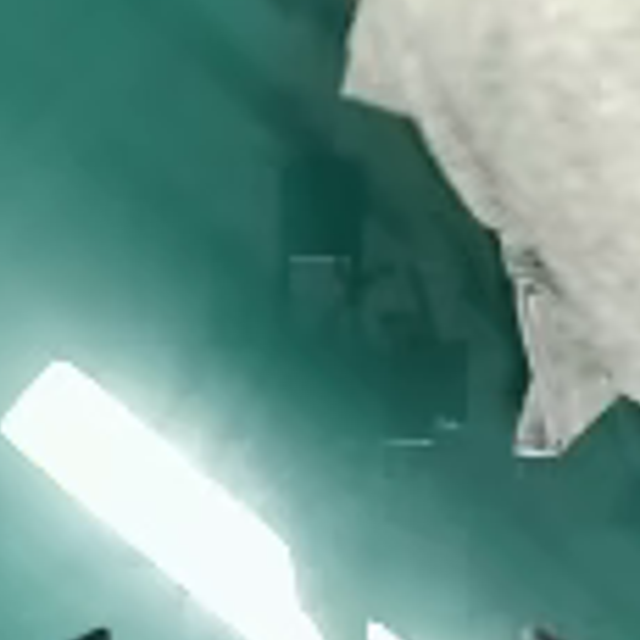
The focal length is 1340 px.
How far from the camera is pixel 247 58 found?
337 millimetres

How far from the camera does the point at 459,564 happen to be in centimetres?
34.2

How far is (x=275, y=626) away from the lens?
0.344 meters

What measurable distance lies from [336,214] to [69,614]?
12.4 centimetres

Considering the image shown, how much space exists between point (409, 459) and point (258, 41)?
0.110m

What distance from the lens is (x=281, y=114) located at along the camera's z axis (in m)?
0.337

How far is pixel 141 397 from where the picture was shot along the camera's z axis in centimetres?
33.9

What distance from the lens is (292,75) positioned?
33.6 cm

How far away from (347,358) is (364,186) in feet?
0.141

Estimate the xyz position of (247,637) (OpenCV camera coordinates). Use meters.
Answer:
(-0.019, 0.083, 0.344)

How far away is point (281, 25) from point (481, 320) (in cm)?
8.7

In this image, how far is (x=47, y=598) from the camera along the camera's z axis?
34.2 cm

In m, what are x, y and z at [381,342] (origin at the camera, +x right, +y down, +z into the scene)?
(0.015, 0.006, 0.338)

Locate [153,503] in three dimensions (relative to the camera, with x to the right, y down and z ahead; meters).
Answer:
(-0.043, 0.047, 0.340)

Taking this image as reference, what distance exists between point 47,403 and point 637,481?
5.98 inches

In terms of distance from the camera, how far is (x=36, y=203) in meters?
0.346

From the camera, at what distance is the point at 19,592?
34.2cm

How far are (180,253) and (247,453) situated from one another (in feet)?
0.175
